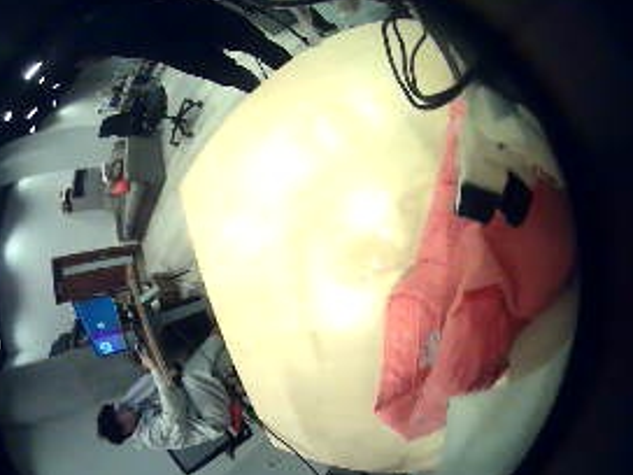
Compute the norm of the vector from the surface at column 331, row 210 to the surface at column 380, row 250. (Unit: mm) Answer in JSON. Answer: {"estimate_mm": 69}
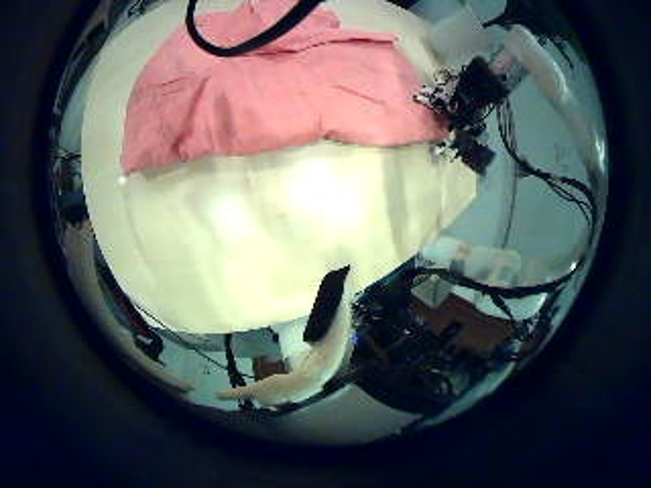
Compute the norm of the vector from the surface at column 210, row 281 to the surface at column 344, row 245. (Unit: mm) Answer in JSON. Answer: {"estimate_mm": 247}
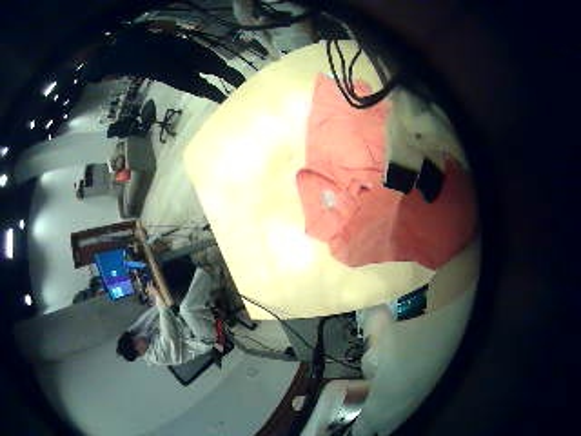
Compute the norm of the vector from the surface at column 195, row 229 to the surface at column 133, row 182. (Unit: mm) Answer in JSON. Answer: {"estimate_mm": 1983}
